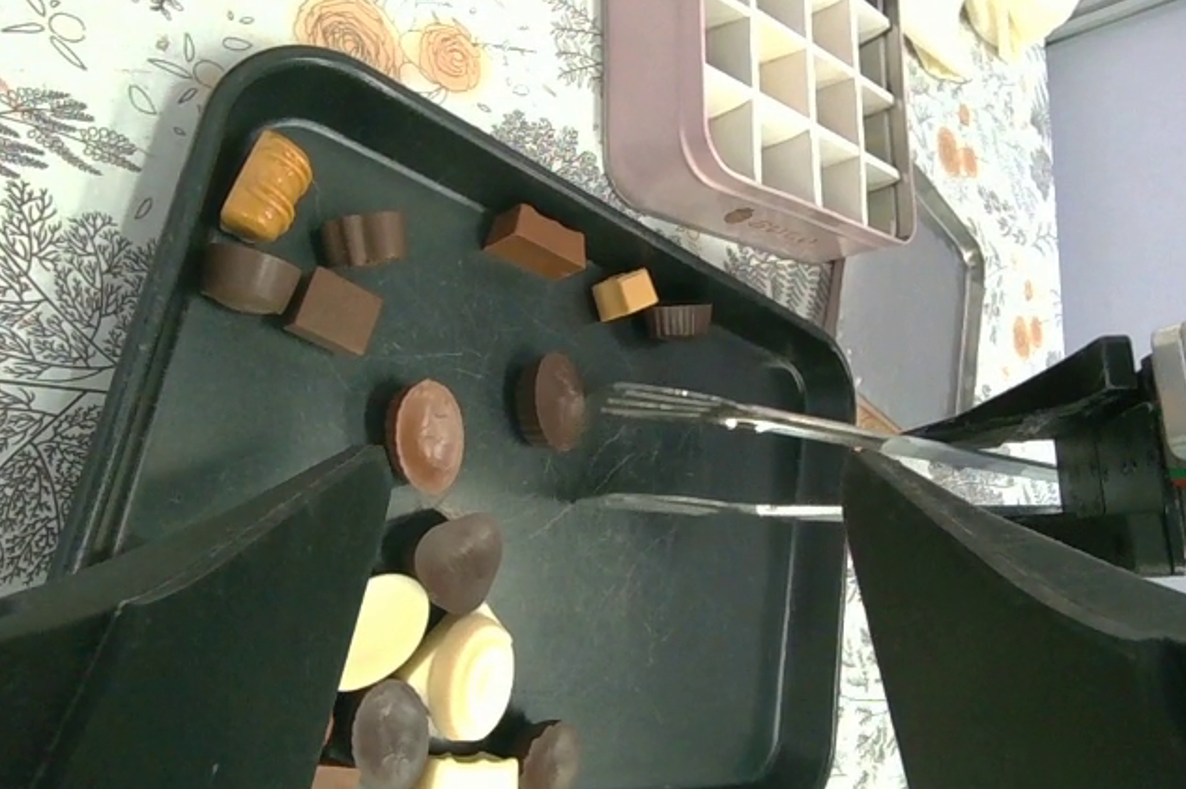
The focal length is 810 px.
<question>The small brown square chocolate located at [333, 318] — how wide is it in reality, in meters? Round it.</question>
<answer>0.02 meters</answer>
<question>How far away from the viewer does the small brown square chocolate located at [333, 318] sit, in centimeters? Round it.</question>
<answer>24 centimeters</answer>
